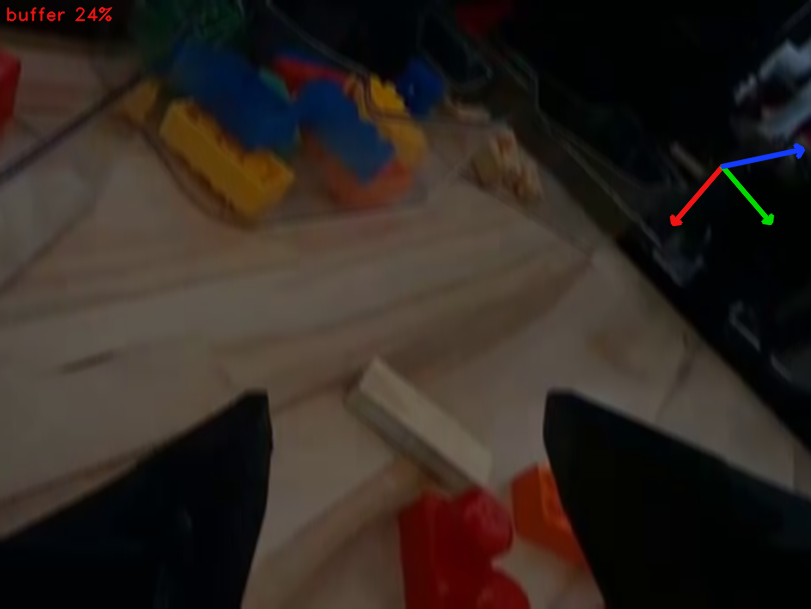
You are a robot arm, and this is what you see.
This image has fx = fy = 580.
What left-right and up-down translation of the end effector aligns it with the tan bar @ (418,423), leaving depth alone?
1.7 cm right, 8.7 cm down

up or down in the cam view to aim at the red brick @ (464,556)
down

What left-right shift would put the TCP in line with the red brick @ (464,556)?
3.0 cm right

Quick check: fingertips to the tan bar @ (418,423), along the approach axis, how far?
14.9 cm

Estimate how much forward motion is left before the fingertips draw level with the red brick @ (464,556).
8.5 cm

